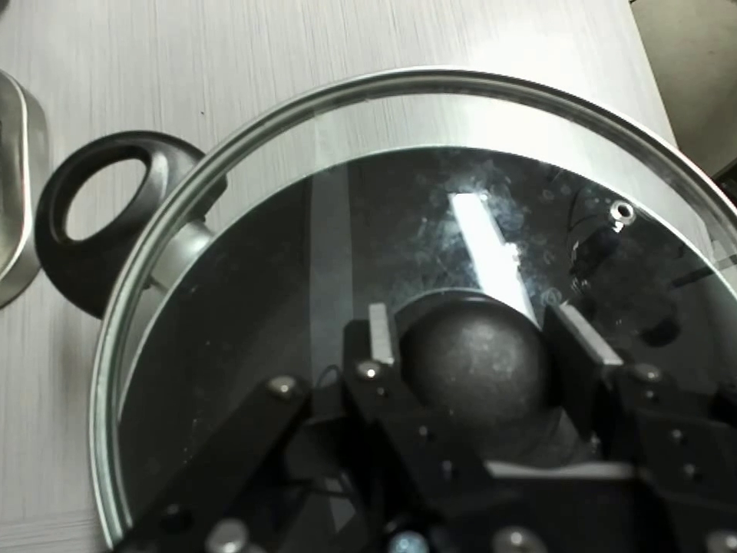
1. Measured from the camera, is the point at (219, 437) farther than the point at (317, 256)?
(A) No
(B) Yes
(A) No
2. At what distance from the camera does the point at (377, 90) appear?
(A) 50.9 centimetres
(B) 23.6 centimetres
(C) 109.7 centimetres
(B) 23.6 centimetres
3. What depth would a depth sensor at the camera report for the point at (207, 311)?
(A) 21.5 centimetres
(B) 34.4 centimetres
(A) 21.5 centimetres
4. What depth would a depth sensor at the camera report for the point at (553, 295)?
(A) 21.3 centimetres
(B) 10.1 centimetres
(A) 21.3 centimetres
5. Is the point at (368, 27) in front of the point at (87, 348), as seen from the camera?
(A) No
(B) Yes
(A) No
